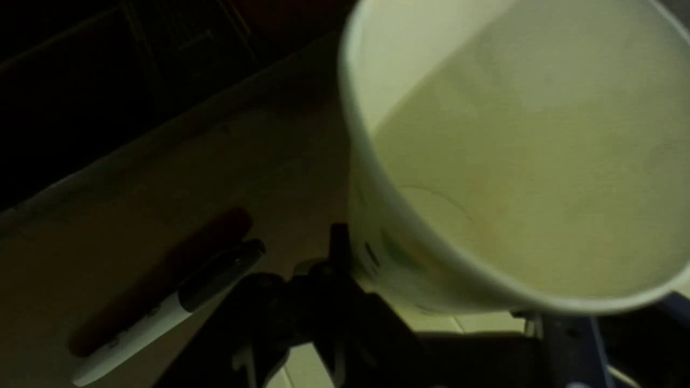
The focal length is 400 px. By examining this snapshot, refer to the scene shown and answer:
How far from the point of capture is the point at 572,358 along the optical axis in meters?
0.080

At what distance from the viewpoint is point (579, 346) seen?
0.083 m

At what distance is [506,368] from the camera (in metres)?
0.085

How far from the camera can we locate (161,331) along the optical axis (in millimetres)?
220

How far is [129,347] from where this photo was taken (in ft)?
0.718

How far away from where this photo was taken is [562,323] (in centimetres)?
8.9

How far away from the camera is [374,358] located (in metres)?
0.079

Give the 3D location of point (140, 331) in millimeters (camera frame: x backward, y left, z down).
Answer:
(-218, 113, 75)

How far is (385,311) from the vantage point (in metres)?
0.094

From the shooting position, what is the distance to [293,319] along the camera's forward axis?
11.1 cm
